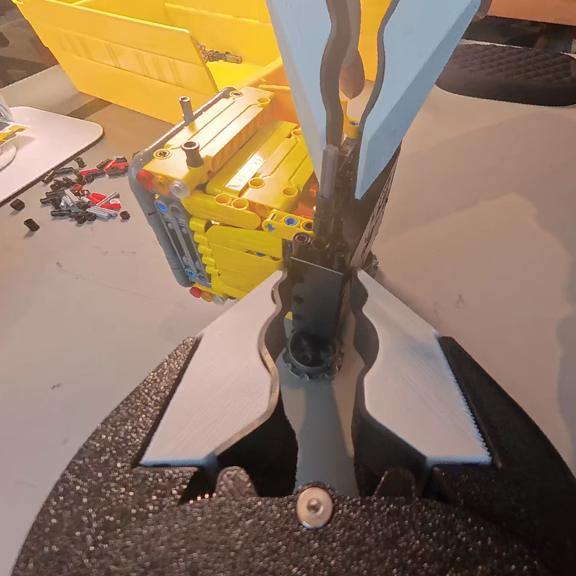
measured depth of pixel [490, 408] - 7 cm
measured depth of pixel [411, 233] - 26 cm
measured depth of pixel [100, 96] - 46 cm
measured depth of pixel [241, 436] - 7 cm
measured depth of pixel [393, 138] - 11 cm
